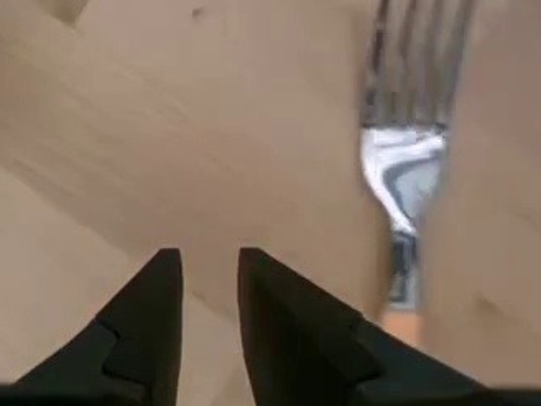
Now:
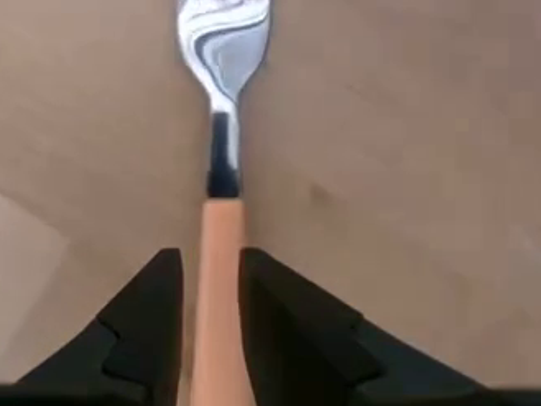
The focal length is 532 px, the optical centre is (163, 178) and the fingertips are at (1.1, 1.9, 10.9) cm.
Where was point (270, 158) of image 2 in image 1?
[446, 278]
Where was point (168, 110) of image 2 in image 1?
[353, 231]
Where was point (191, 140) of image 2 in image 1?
[375, 260]
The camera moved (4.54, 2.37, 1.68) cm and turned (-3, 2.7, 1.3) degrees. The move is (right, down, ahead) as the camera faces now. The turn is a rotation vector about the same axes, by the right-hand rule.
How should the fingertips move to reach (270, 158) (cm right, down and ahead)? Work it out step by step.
Match in image 1: (446, 278)
Lens distortion: small
Corrected for the turn = (446, 278) rotated by (3, -2.7, -1.3) degrees = (414, 241)
Shift in x = 414 − 270 = 144 px
Pixels from centre = 414 − 163 = 251 px
Depth = (focal length × move right − pixels from centre × move ahead) ÷ shift = (532 × 4.54 − 251 × 1.68) ÷ 144 = (2415.28 − 421.68) ÷ 144 = 1993.6 ÷ 144 = 13.8 cm
Right of the camera = (x − centre x) × depth ÷ focal length = (270 − 163) × 13.8 ÷ 532 = 2.8 cm
Down from the camera = (y − centre y) × depth ÷ focal length = (158 − 178) × 13.8 ÷ 532 = -0.5 cm
From the fingertips = (right, down, depth) − fingertips = (2.8, -0.5, 13.8) − (1.1, 1.9, 10.9) = (1.7, -2.4, 2.9) cm
Between the fingers? no
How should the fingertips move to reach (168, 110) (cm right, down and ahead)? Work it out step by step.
Match in image 1: (353, 231)
Lens distortion: small
Corrected for the turn = (353, 231) rotated by (3, -2.7, -1.3) degrees = (325, 198)
Shift in x = 325 − 168 = 157 px
Pixels from centre = 325 − 163 = 162 px
Depth = (focal length × move right − pixels from centre × move ahead) ÷ shift = (532 × 4.54 − 162 × 1.68) ÷ 157 = (2415.28 − 272.16) ÷ 157 = 2143.12 ÷ 157 = 13.7 cm
Right of the camera = (x − centre x) × depth ÷ focal length = (168 − 163) × 13.7 ÷ 532 = 0.1 cm
Down from the camera = (y − centre y) × depth ÷ focal length = (110 − 178) × 13.7 ÷ 532 = -1.8 cm
From the fingertips = (right, down, depth) − fingertips = (0.1, -1.8, 13.7) − (1.1, 1.9, 10.9) = (-1.0, -3.7, 2.8) cm
Between the fingers? no
